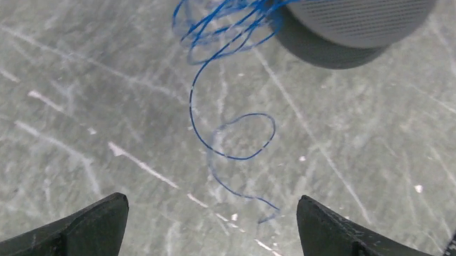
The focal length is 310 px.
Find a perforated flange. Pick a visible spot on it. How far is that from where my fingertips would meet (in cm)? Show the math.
Where the fingertips would meet: pixel (210, 199), depth ≈ 14.9 cm
Perforated flange: pixel (364, 20), depth ≈ 33.1 cm
Ahead = object depth - fingertip depth = 33.1 - 14.9 = 18.2 cm
Right of the fingertips ≈ 16.0 cm
Down from the fingertips ≈ -17.5 cm
Total distance = sqrt(ahead^2 + right^2 + down^2) = sqrt(18.2^2 + 16.0^2 + (-17.5)^2) = 29.9 cm
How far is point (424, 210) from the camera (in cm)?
39.4
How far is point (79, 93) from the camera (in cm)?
36.8
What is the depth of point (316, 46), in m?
0.371
